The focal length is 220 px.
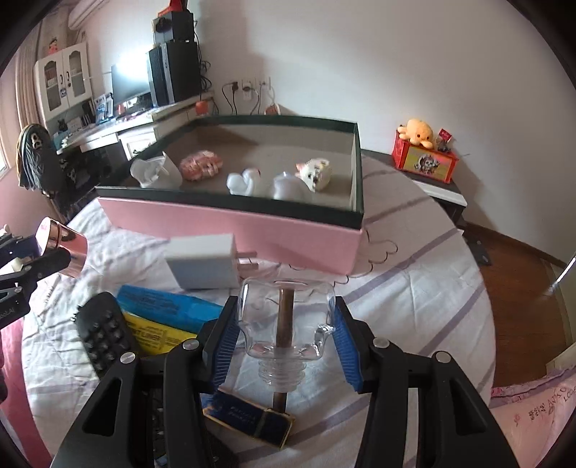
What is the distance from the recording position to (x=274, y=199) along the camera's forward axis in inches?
5.46

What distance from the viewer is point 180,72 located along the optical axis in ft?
2.599

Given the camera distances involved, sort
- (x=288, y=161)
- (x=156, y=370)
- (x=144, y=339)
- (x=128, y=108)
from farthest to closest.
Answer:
1. (x=128, y=108)
2. (x=288, y=161)
3. (x=144, y=339)
4. (x=156, y=370)

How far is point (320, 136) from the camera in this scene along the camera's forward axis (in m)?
0.305

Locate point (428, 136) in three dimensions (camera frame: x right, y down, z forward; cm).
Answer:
(68.1, -51.8, 78.9)

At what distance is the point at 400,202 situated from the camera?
229mm

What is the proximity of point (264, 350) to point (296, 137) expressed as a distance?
0.311 m

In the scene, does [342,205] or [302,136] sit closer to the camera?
[342,205]

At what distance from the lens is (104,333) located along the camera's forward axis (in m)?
0.097

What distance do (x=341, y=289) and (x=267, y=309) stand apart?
72 mm

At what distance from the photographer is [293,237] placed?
152 millimetres

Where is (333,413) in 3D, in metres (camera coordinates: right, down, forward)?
(0.027, 0.092, 0.095)

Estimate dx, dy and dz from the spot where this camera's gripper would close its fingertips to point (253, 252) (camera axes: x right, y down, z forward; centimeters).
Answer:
(-2.5, -3.2, 4.4)

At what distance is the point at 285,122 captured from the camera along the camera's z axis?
30.3cm

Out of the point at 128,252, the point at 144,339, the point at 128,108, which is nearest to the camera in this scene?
the point at 144,339

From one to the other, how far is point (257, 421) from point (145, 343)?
3.40 inches

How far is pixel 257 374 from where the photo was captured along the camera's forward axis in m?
0.115

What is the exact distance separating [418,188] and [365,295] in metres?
0.199

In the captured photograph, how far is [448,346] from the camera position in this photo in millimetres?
113

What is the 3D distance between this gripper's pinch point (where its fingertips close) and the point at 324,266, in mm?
51

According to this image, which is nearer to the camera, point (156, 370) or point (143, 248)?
point (156, 370)

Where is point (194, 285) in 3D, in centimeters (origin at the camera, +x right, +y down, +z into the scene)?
(-6.6, 2.9, 15.5)

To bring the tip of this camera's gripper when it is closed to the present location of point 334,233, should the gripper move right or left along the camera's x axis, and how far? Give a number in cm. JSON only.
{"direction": "right", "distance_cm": 3.1}

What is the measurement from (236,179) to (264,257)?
0.217 feet

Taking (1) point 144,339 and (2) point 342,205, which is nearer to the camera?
(1) point 144,339

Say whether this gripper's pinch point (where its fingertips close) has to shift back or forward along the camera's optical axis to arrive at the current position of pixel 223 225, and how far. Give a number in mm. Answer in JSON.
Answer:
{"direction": "forward", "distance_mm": 32}

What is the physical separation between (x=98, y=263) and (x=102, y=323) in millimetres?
112
